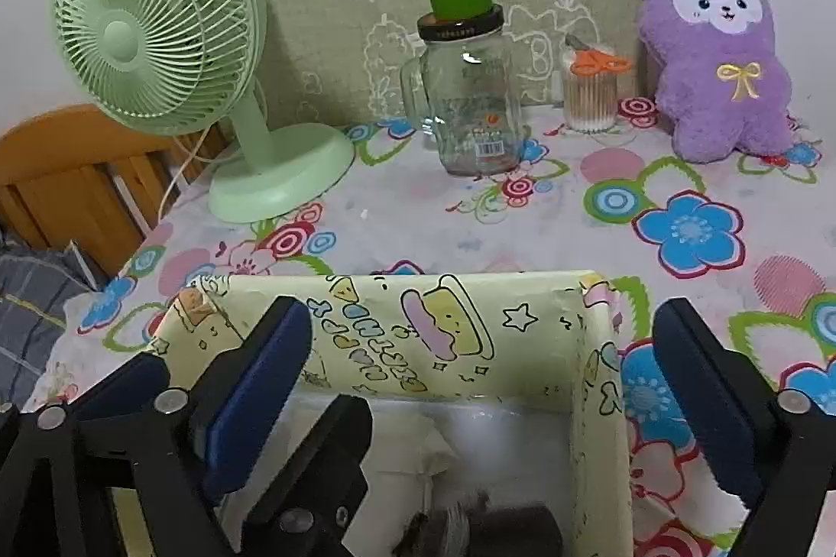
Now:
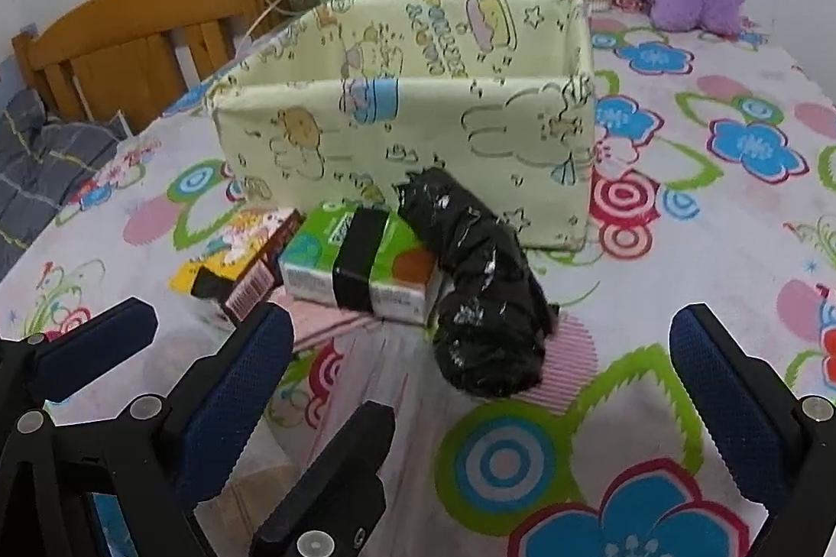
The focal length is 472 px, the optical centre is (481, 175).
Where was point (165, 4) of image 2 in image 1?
[90, 134]
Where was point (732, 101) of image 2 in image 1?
[803, 315]
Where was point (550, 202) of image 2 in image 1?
out of view
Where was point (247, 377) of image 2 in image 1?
on the gripper
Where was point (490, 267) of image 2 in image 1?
out of view
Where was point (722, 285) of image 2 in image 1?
out of view
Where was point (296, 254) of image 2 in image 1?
out of view
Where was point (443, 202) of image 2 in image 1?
out of view
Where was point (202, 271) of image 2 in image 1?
out of view
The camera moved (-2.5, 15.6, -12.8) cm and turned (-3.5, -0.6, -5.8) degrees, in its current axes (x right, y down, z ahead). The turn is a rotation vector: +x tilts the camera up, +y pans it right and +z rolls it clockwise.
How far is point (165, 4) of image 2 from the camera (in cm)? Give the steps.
Same point in image 1: (90, 134)
Lens distortion: too large to triangulate
Depth: about 69.2 cm
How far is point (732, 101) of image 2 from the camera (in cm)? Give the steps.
Same point in image 1: (803, 315)
Lens distortion: too large to triangulate
Depth: about 36.3 cm
